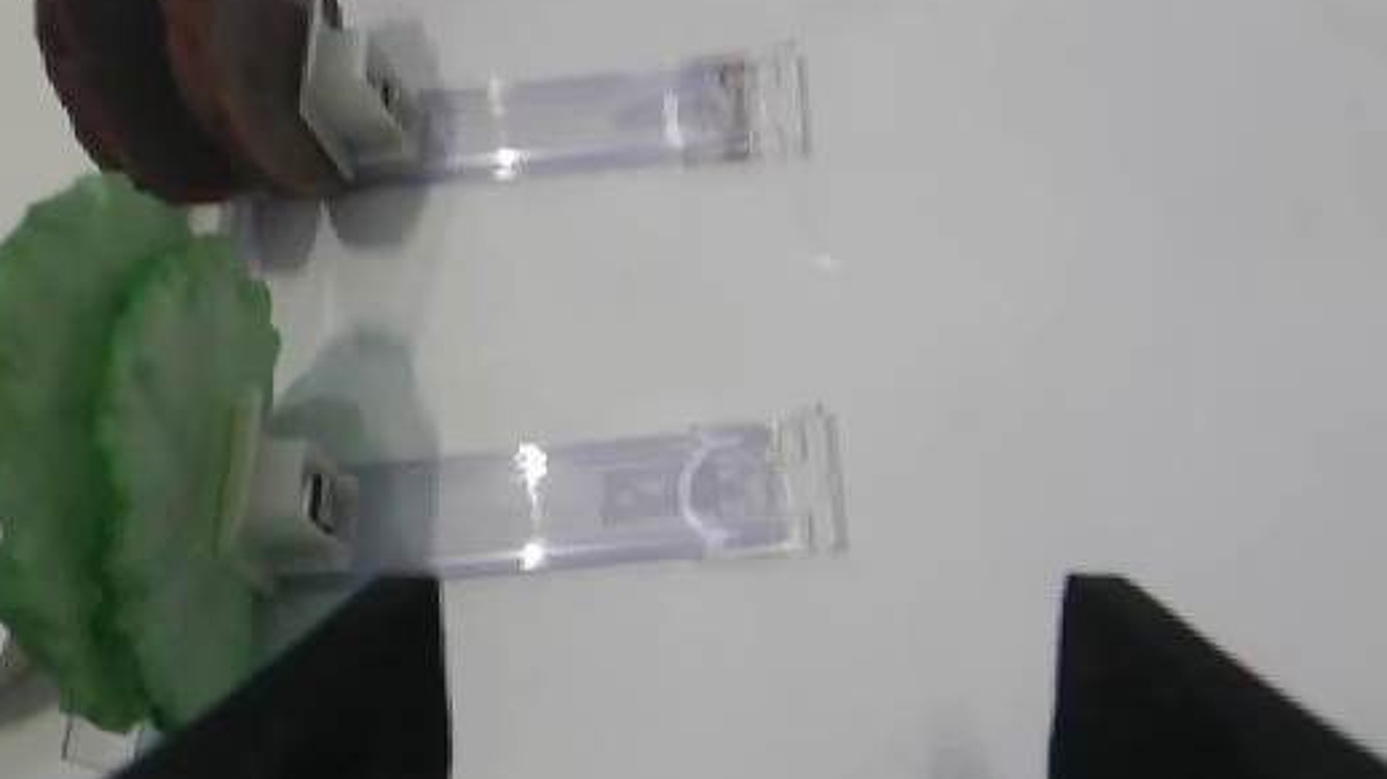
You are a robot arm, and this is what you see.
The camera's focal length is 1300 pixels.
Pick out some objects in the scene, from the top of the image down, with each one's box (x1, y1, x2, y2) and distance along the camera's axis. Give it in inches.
1. clear plastic rail: [353, 43, 811, 187], 15.6 in
2. green lettuce leaf: [96, 236, 278, 728], 11.4 in
3. clear plastic rail: [345, 407, 846, 581], 13.4 in

